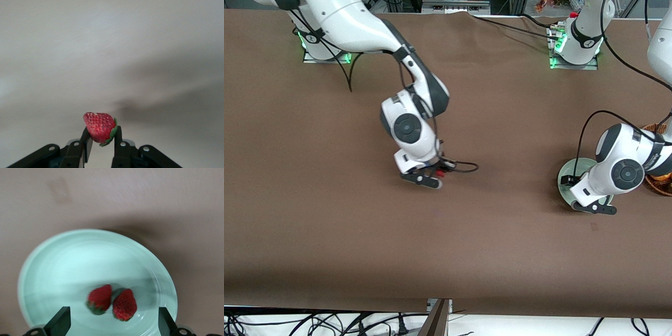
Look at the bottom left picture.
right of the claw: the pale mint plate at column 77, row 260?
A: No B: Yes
A
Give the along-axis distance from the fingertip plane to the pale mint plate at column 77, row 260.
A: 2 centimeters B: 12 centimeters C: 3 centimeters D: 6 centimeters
C
